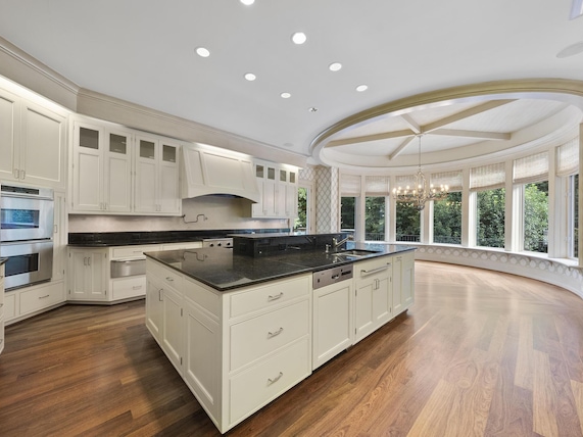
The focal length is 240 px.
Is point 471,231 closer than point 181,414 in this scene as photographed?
No

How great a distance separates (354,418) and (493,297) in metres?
3.70

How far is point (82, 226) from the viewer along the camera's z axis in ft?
11.0

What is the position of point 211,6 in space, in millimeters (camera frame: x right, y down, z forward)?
(-659, -1729, 1959)

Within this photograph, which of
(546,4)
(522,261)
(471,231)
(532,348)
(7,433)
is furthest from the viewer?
(471,231)

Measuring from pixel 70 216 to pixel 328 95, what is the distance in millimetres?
3990

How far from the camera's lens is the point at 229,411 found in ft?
4.36

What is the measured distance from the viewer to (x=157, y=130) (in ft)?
12.7

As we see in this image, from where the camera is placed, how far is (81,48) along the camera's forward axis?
7.84 ft

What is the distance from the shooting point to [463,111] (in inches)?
172

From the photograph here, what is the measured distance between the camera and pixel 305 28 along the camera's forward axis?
221cm

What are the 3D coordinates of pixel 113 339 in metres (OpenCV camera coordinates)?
(-1.76, 1.19, 2.31)

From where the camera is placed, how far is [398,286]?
3011 mm

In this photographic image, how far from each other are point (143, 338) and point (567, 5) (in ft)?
15.3

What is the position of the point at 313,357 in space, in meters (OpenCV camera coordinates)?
(0.16, 1.05, 1.85)

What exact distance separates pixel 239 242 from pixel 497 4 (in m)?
2.93

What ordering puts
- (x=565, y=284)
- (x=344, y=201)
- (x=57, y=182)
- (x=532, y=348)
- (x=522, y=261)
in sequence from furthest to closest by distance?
(x=344, y=201) > (x=522, y=261) > (x=565, y=284) > (x=57, y=182) > (x=532, y=348)

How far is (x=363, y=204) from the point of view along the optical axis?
7.92 m

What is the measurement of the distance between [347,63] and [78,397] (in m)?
3.72

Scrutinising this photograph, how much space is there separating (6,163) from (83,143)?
0.91 meters

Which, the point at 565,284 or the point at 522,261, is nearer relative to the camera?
the point at 565,284

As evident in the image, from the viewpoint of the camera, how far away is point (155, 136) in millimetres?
3800

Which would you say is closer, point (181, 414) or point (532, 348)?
point (181, 414)
